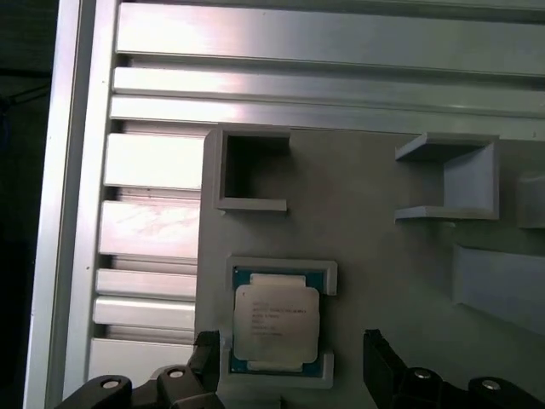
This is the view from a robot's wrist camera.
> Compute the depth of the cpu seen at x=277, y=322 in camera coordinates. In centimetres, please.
17.1 cm.
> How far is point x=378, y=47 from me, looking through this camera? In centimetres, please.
19.8 cm.
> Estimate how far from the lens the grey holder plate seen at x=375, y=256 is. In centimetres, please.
18.5 cm.
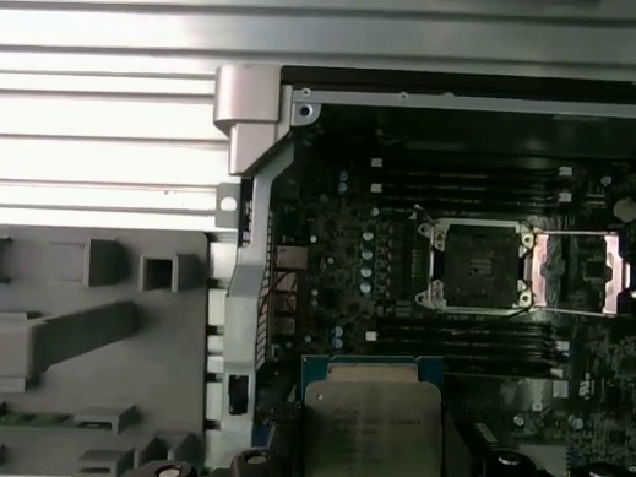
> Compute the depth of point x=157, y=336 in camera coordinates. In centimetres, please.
41.7 cm.
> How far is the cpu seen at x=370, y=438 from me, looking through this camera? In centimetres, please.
14.9 cm.
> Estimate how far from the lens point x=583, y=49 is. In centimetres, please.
40.3 cm.
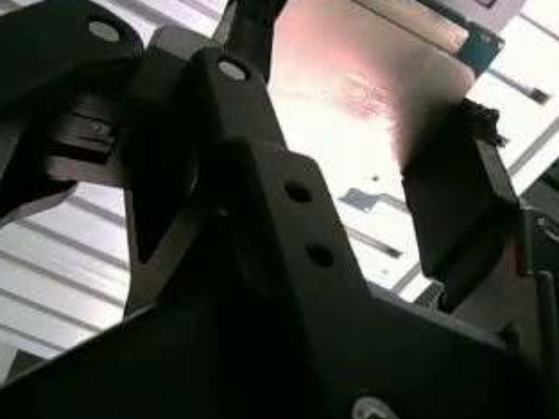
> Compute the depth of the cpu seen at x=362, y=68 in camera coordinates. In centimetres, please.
13.9 cm.
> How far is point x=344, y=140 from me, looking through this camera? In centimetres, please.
15.1 cm.
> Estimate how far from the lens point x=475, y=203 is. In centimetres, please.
12.9 cm.
